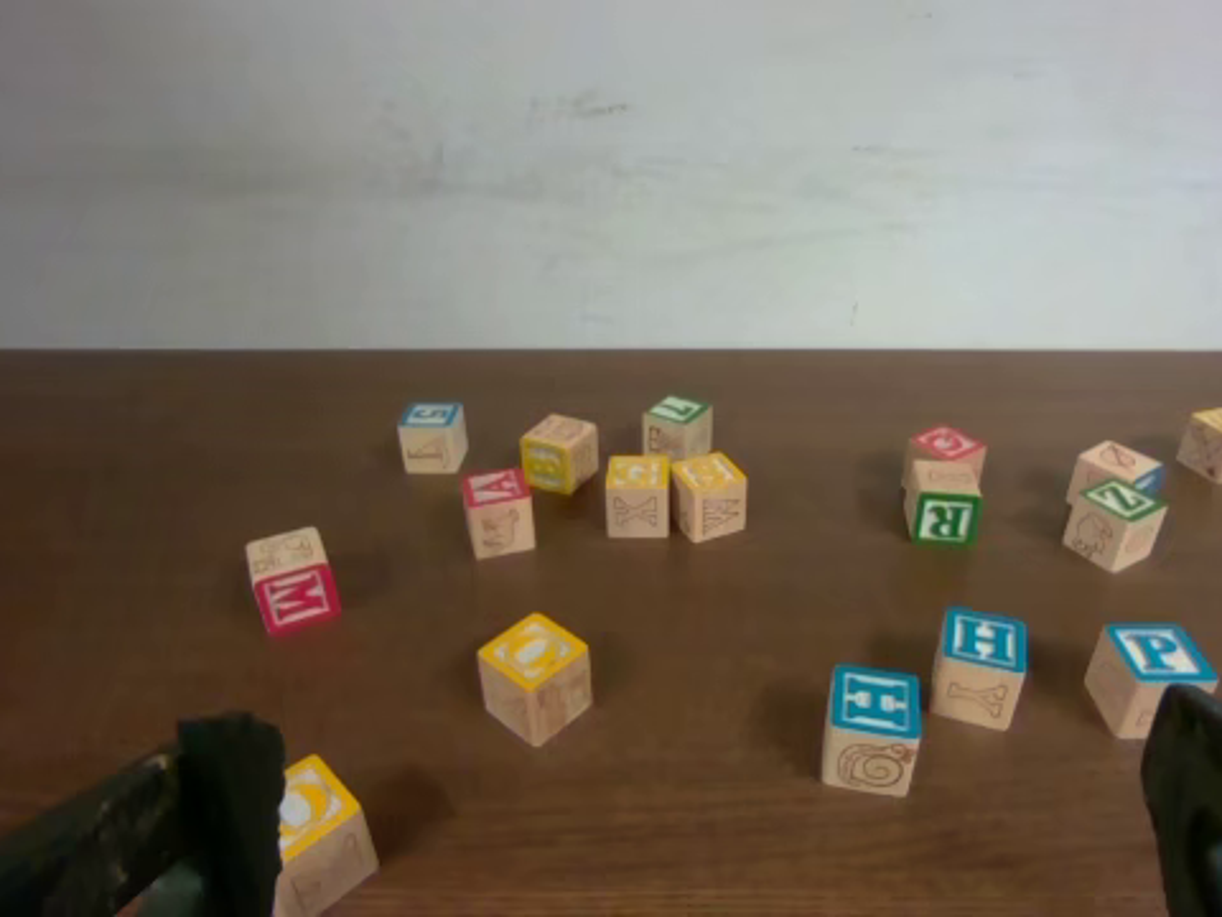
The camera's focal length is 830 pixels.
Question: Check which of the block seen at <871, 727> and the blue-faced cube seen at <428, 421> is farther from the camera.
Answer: The blue-faced cube

